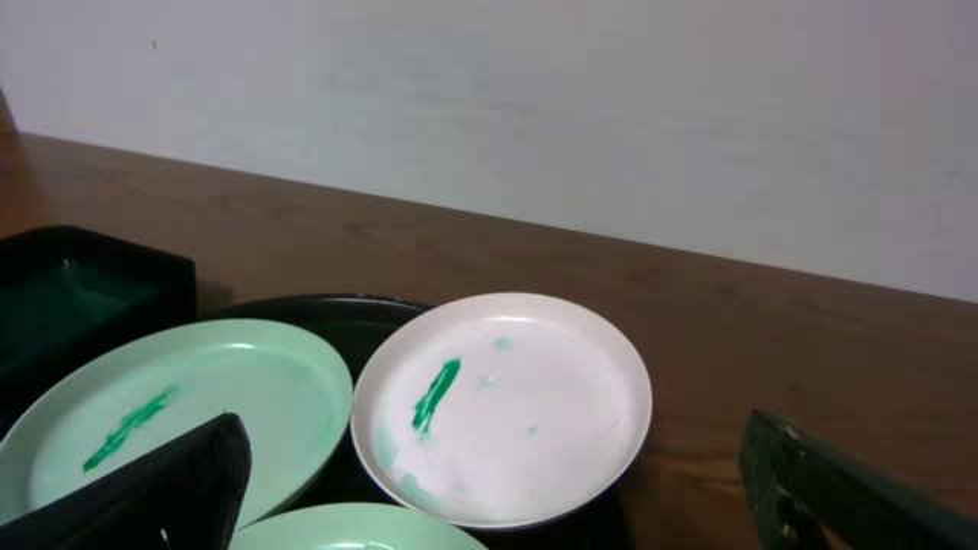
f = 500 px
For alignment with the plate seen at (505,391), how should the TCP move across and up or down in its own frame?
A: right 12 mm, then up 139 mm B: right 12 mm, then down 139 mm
B
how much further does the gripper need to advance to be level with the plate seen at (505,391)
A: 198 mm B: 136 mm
A
